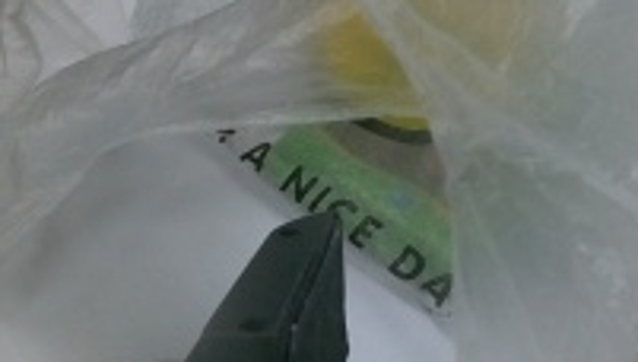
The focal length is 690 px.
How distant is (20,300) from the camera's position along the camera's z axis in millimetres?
325

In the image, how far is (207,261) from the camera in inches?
12.23

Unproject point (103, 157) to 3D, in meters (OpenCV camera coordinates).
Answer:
(-0.105, -0.011, 0.369)

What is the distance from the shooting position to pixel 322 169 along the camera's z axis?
0.302 meters

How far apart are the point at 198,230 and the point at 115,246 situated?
0.126 feet

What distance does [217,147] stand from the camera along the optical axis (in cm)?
35.2

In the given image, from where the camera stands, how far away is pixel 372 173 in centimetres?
29.1

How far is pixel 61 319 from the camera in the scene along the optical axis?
31.3 centimetres

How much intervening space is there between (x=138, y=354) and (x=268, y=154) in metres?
0.101

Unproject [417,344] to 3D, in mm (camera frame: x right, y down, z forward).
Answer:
(38, 63, 259)

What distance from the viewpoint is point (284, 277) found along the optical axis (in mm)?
85

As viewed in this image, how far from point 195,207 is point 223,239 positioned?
0.083 ft

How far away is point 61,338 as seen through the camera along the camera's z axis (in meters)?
0.307

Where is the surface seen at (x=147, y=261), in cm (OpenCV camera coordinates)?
(-7.4, 3.6, 32.0)

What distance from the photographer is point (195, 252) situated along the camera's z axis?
31.6cm
